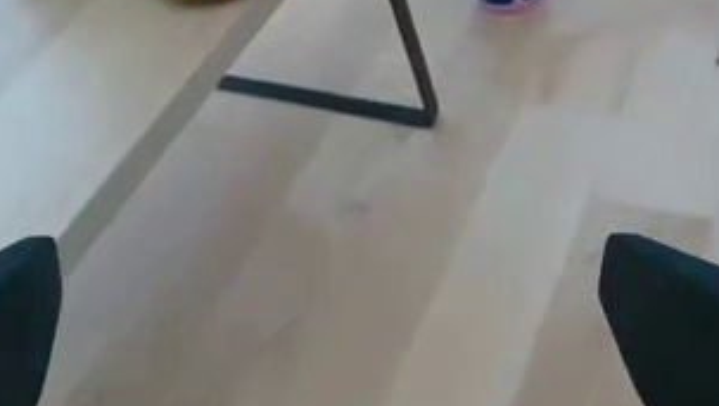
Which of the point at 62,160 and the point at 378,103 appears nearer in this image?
the point at 62,160

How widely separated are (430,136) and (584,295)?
11.7 centimetres

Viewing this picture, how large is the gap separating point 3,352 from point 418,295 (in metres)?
0.269

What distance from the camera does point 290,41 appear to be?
1.585ft

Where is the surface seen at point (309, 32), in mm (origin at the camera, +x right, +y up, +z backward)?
(-32, 109, -485)

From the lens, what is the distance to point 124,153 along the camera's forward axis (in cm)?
22.9

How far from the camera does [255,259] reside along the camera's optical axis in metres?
0.381

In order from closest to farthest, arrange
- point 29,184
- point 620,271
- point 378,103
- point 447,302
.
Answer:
1. point 620,271
2. point 29,184
3. point 447,302
4. point 378,103

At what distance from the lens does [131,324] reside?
37.7 cm

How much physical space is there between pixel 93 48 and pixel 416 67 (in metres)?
0.162

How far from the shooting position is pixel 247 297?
1.208ft

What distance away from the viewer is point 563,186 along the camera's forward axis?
0.362 m

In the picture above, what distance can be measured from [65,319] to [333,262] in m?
0.145

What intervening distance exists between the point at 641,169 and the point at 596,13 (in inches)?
4.41

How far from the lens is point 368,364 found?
331mm

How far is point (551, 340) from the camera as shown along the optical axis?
319 mm

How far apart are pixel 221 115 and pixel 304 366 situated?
182 millimetres

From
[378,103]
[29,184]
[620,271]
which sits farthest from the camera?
[378,103]

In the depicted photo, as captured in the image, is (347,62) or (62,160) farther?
(347,62)

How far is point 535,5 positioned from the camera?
0.441 metres

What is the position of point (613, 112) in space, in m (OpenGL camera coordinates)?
(0.120, 0.044, -0.382)

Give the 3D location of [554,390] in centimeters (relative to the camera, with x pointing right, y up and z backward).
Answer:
(7.2, -7.0, -30.6)
